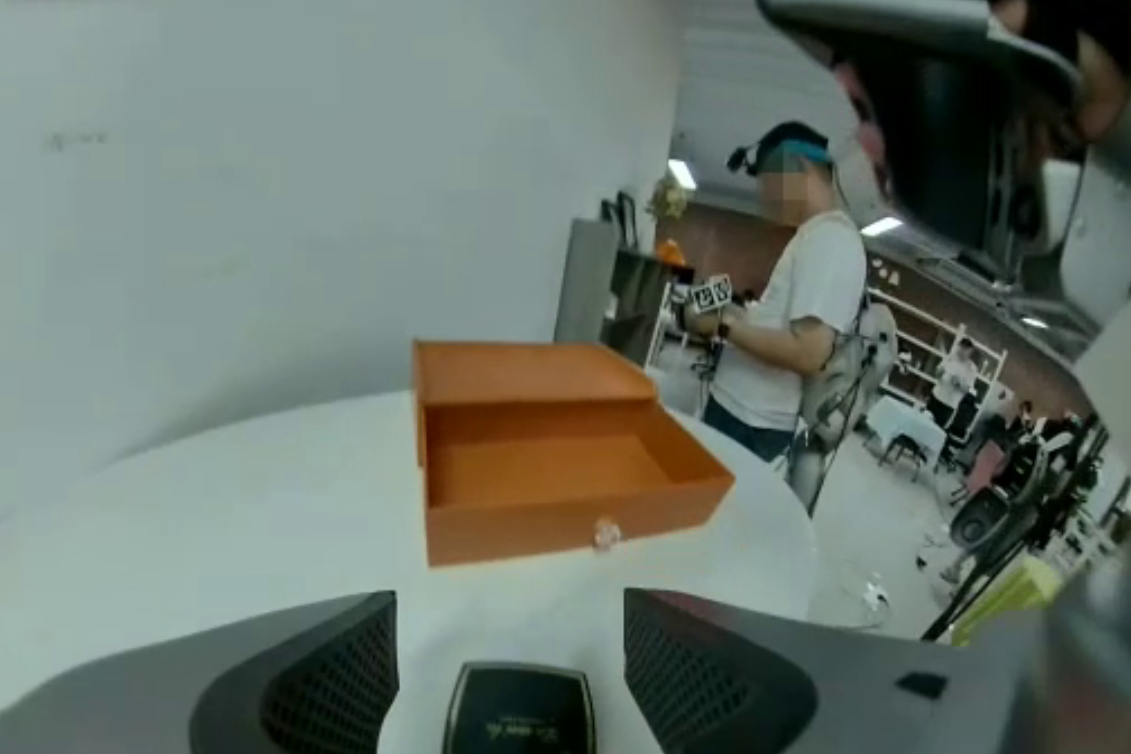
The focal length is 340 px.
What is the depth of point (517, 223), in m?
0.63
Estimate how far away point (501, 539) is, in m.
0.20
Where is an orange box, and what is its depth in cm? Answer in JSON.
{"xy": [555, 452], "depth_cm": 32.8}
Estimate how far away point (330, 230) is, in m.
0.35
